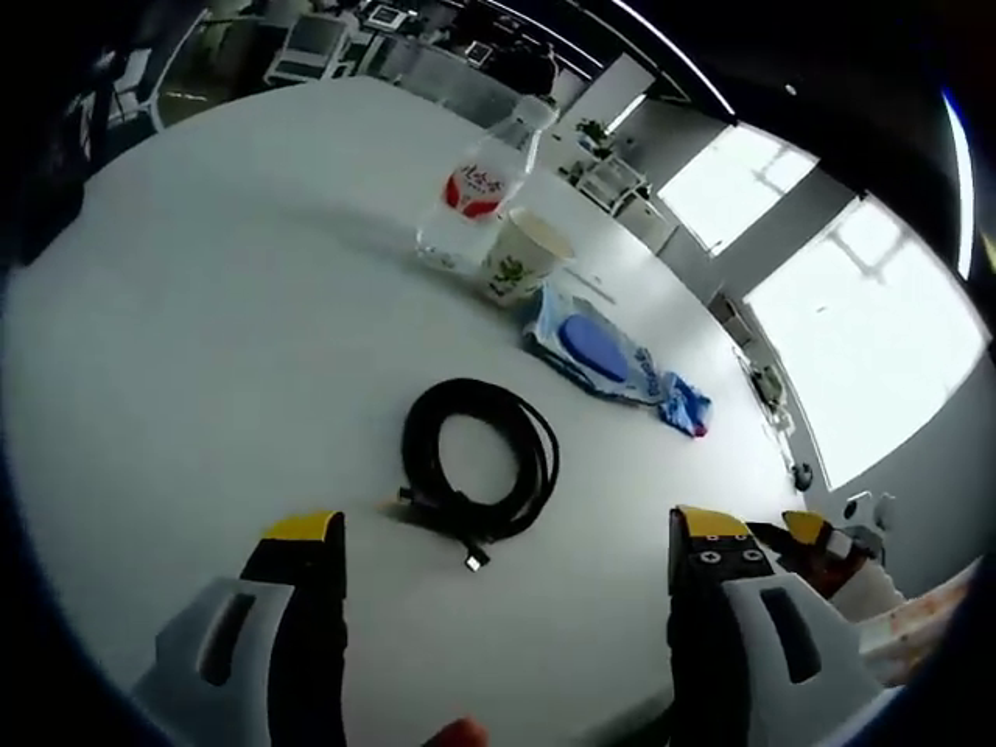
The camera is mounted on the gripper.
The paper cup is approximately 2.2in in width.
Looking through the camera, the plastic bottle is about 10.0in away.
